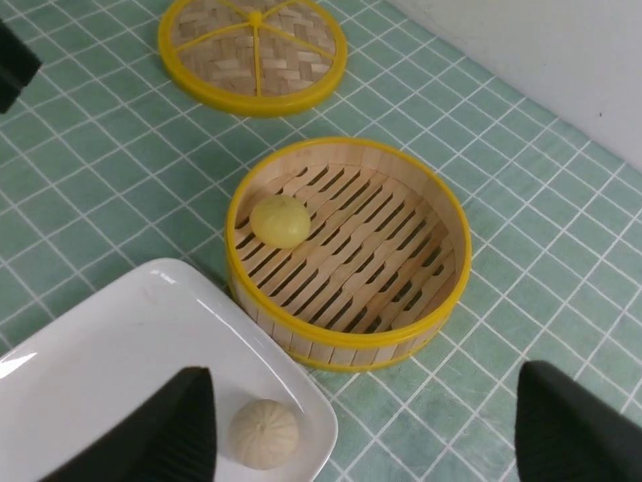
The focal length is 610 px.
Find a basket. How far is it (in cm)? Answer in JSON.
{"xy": [352, 295], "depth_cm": 55.4}
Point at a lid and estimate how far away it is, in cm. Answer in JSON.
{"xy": [254, 52], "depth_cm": 71.2}
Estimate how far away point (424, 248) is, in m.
0.59
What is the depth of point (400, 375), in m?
0.55
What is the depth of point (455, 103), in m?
0.77
